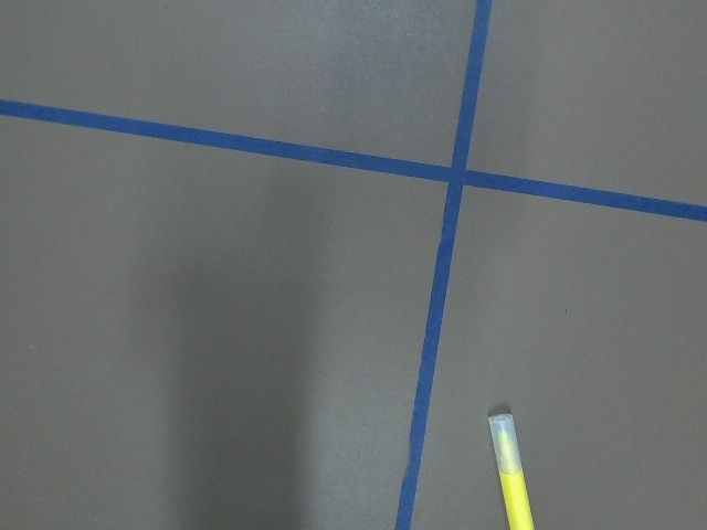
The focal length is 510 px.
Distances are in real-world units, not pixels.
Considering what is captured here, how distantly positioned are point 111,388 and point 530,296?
0.289 m

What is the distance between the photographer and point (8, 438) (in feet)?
1.128

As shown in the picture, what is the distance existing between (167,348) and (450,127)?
241 millimetres

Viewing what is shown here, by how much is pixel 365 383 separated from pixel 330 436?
0.043 m

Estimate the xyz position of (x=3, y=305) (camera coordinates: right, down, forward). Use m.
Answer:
(-0.237, 0.028, 0.343)

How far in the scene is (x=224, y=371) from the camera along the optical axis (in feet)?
1.127

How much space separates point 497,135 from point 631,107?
9.2cm

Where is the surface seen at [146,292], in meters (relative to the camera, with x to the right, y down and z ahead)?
(-0.140, 0.019, 0.343)

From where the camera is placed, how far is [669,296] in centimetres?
34.2

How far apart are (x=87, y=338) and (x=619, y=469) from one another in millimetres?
370

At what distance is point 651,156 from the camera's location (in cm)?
34.2

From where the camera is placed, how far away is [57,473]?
34.4 cm

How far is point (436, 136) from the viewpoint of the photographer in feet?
1.123

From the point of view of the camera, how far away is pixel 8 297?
343 mm

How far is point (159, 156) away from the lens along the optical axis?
1.124 feet

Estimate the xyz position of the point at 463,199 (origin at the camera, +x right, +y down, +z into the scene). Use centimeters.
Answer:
(7.4, -4.3, 34.3)

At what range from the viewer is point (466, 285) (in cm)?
34.3

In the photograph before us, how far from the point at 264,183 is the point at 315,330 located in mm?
105
